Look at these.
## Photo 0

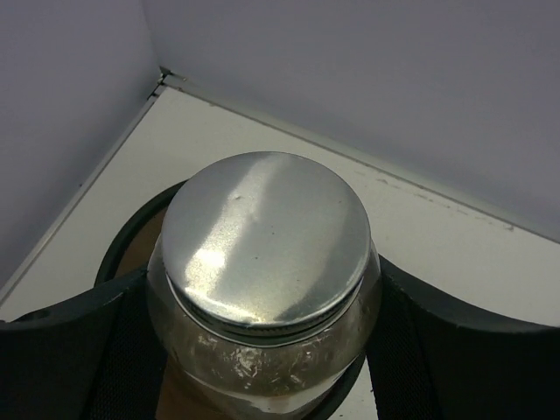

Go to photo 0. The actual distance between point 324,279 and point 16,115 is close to 47 cm.
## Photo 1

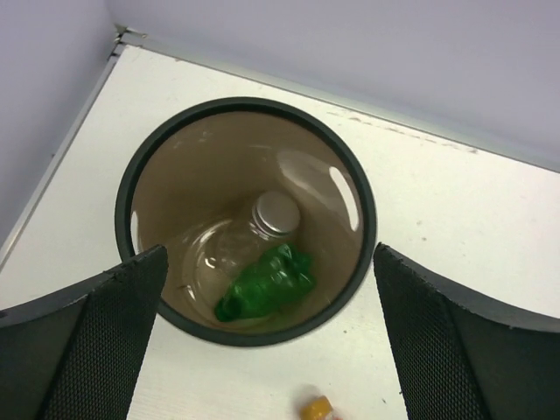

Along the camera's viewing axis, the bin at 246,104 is 28 cm out.
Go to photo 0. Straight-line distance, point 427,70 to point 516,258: 34 cm.
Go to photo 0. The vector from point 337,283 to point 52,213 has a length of 55 cm.
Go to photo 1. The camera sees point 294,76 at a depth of 62 cm.
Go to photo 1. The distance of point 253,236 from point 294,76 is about 36 cm.
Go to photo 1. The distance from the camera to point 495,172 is 62 cm.
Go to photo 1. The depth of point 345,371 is 45 cm.
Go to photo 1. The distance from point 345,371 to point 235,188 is 29 cm.
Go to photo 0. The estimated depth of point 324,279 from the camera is 8 cm.
